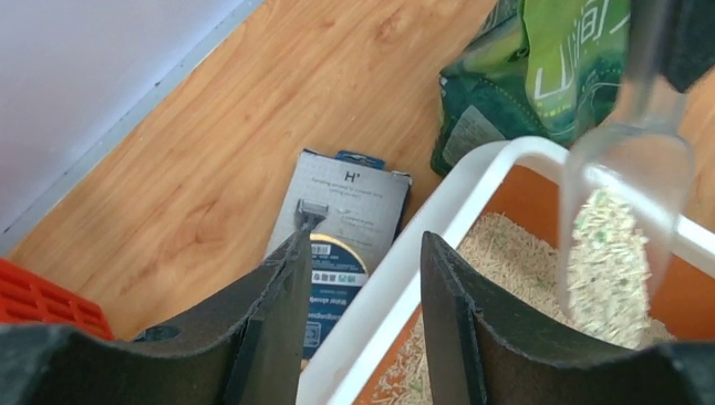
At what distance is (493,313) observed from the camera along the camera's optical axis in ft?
0.282

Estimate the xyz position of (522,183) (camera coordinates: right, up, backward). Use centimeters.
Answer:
(12.6, 1.5, -36.0)

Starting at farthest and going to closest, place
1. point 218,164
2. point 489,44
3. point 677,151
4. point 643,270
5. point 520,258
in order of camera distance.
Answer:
point 218,164 → point 520,258 → point 489,44 → point 643,270 → point 677,151

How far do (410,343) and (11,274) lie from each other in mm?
317

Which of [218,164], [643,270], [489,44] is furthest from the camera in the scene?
[218,164]

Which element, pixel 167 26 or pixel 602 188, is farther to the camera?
pixel 167 26

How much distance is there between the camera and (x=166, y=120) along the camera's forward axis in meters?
0.545

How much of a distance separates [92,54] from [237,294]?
0.500 metres

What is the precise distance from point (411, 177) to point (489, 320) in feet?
1.365

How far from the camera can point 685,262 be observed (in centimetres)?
31.0

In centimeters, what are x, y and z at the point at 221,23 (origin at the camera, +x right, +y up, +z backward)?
(-16.9, 22.3, -59.3)

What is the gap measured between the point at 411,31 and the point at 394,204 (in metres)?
0.228

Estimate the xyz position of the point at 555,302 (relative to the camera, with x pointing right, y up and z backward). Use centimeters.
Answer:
(17.7, -9.0, -42.6)

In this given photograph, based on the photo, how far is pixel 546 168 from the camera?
32.1 centimetres

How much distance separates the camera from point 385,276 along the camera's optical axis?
13.35 inches

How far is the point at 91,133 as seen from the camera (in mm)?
549

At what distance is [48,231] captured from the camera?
514mm

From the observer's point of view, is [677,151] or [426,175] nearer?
[677,151]

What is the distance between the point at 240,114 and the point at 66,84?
175mm

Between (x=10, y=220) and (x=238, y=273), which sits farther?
(x=10, y=220)

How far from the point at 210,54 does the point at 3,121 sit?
0.722 feet

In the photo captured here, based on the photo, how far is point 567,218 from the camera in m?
0.249

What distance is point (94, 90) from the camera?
0.520 meters
